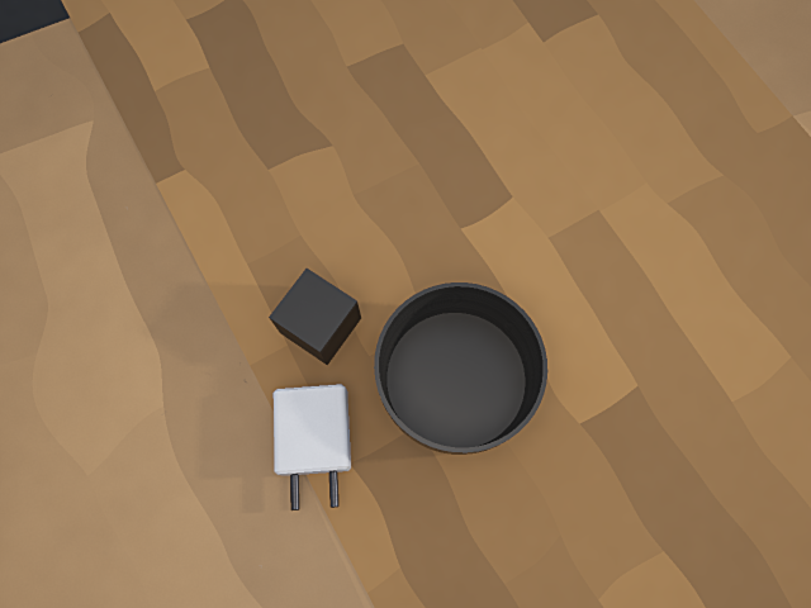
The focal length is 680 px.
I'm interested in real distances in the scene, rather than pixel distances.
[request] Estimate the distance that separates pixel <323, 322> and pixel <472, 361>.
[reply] 0.08 m
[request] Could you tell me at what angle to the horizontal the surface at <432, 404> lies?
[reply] 0°
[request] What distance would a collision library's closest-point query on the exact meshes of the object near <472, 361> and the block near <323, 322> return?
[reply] 0.02 m
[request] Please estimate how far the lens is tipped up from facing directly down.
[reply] 17°
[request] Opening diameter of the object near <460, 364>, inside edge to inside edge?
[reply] 0.08 m
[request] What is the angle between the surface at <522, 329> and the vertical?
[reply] 3°
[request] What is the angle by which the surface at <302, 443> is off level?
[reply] 0°
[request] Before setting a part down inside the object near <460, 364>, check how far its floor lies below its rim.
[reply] 0.04 m
